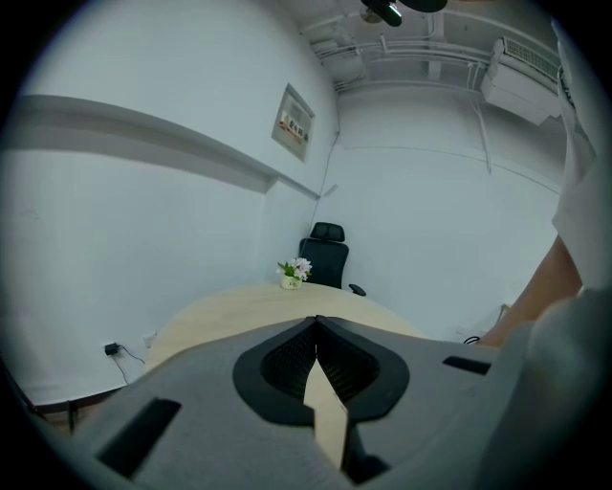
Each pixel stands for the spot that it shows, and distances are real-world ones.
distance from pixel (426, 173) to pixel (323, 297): 151.0cm
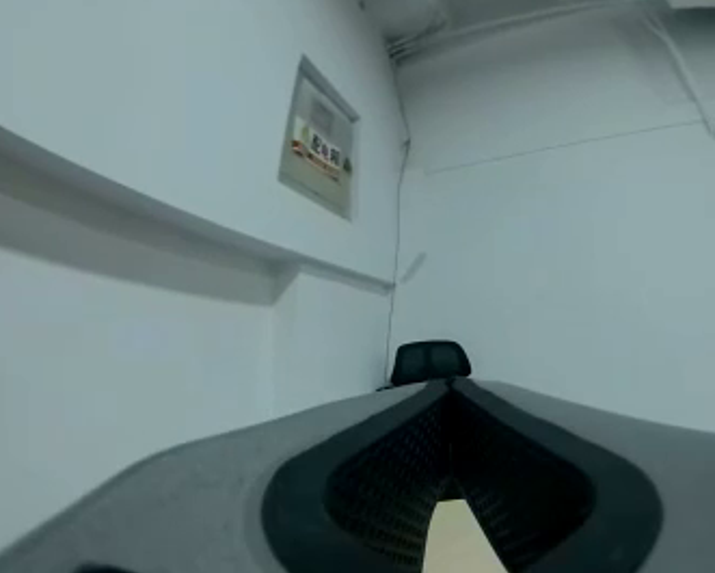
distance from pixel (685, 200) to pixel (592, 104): 72.8cm
